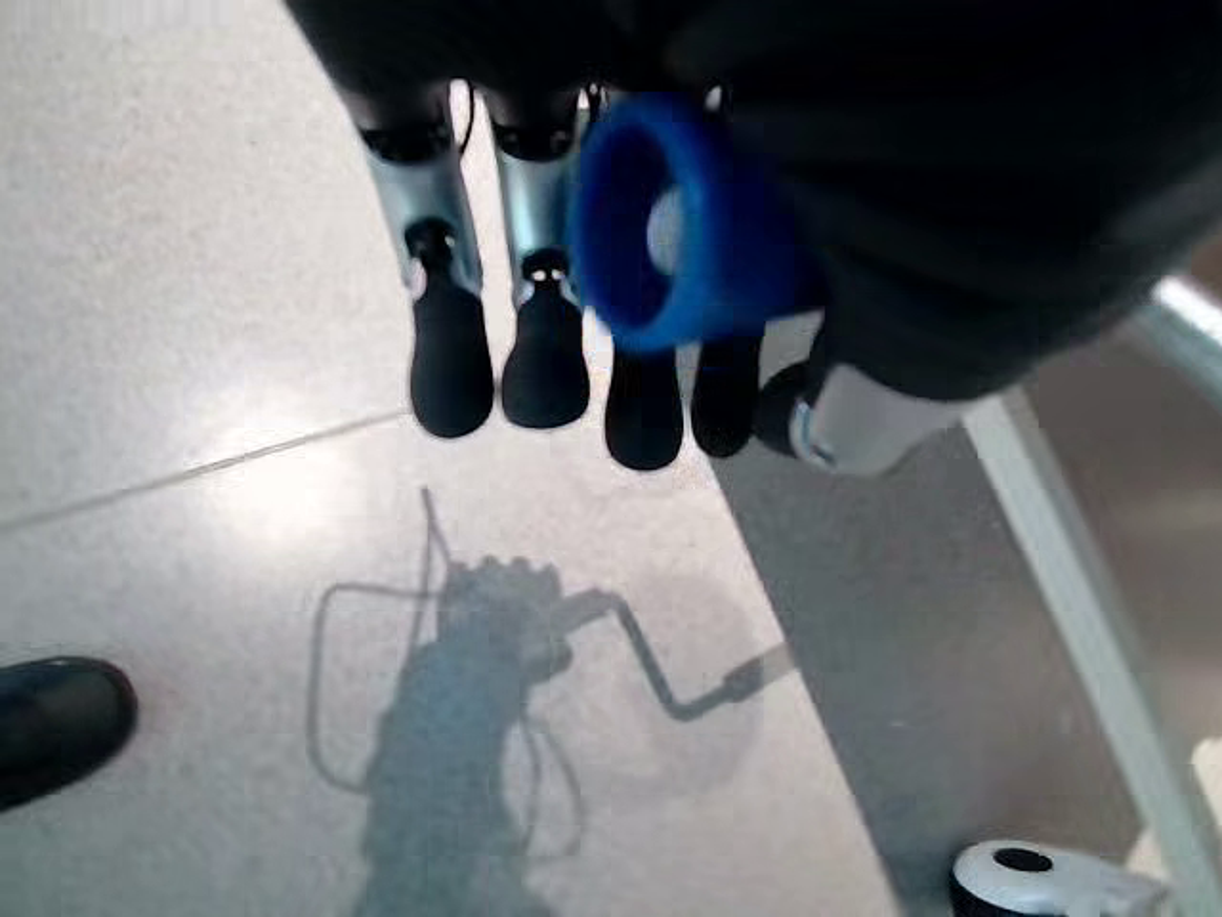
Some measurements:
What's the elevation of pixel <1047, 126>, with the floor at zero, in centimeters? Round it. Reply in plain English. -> It's 40 centimetres up.
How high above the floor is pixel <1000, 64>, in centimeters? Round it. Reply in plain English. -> Its height is 40 centimetres.
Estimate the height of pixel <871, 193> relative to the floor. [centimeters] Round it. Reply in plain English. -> Its height is 39 centimetres.
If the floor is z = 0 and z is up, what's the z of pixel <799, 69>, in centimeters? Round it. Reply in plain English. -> It's 39 centimetres up.
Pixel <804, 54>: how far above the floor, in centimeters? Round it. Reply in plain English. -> It's 40 centimetres up.
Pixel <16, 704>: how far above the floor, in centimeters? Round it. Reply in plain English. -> Its height is 3 centimetres.
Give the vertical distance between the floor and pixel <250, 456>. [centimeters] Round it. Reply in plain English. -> Its height is 0 centimetres.
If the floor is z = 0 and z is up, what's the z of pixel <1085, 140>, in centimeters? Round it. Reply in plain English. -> It's 40 centimetres up.
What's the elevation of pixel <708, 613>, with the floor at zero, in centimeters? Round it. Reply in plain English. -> Its height is 0 centimetres.
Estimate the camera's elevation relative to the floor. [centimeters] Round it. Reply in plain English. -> It's 43 centimetres up.
